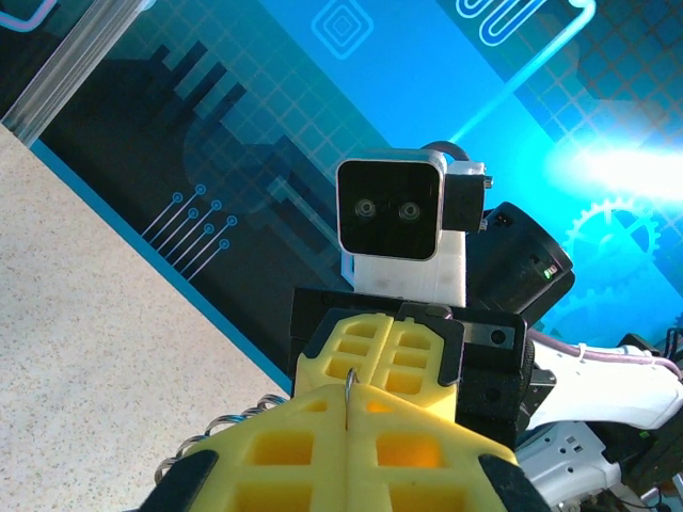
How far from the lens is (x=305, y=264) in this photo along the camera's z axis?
2.351ft

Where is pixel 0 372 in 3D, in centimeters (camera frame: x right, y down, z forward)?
(-30.1, 10.4, 36.3)

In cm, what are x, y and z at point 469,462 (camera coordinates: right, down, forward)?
(1.9, 3.0, 6.0)

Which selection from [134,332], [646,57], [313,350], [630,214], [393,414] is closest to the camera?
[393,414]

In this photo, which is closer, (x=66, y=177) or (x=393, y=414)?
(x=393, y=414)

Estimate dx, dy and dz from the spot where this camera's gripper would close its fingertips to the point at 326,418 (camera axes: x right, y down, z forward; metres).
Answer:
(-0.004, -0.005, -0.019)

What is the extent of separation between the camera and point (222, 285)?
73.1 cm

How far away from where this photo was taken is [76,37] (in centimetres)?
62.1

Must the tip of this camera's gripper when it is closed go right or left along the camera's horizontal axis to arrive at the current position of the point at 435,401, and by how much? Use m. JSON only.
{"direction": "right", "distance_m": 0.024}

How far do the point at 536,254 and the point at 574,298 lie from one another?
0.562 meters

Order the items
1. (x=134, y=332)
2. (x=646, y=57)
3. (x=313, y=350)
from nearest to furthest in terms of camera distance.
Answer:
(x=313, y=350) < (x=134, y=332) < (x=646, y=57)

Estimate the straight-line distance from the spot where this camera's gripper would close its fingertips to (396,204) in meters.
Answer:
0.094

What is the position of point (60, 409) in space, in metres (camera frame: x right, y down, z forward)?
(-0.260, 0.142, 0.380)

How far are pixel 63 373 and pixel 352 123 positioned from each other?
0.508 m

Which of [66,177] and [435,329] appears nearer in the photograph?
[435,329]

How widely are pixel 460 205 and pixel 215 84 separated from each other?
0.611 metres

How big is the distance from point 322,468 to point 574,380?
12.60 inches

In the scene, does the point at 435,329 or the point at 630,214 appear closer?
the point at 435,329

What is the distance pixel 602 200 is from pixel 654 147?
10.7 centimetres

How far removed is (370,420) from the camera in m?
0.073

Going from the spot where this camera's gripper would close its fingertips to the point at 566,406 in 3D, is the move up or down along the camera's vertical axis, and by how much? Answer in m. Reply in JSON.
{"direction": "down", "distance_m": 0.083}

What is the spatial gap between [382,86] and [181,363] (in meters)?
0.502

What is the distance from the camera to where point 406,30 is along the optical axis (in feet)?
2.054

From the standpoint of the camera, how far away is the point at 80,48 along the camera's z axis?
0.631 meters

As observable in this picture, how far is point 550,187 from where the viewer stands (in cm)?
66.8

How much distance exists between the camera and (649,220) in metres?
0.674

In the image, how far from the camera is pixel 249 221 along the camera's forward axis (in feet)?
2.314
